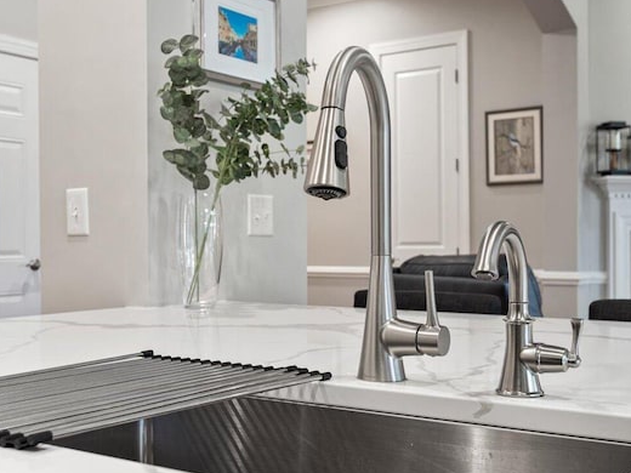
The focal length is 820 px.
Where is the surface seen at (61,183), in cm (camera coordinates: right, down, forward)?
(-65, -13, 205)

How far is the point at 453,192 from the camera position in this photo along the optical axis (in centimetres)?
581

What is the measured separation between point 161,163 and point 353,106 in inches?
177

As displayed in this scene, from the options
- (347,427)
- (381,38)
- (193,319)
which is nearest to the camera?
(347,427)

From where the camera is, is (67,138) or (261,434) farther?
(67,138)

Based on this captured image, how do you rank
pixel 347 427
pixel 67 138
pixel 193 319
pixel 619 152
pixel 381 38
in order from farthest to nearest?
pixel 381 38, pixel 619 152, pixel 67 138, pixel 193 319, pixel 347 427

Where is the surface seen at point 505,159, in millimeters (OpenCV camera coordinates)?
(1290, -524, 5595)

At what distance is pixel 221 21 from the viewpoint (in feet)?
6.96

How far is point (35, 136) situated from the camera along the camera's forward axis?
441 centimetres

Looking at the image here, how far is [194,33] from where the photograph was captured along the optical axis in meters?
2.05

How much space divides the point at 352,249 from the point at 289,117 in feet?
14.1

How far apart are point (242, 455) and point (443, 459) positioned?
0.27 m

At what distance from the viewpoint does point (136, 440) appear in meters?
1.00

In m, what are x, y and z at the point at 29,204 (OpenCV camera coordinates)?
(-1.55, -0.17, 4.36)

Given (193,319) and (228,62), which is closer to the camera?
(193,319)

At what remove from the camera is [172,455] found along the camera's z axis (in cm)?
102

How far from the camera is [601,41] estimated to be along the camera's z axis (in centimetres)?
535

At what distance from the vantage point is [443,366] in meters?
1.07

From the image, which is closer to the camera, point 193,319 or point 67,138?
point 193,319

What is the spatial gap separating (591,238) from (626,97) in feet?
3.14

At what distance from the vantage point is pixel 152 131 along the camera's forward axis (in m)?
1.91

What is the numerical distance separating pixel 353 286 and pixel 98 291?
4274 millimetres

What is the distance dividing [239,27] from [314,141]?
57.0 inches
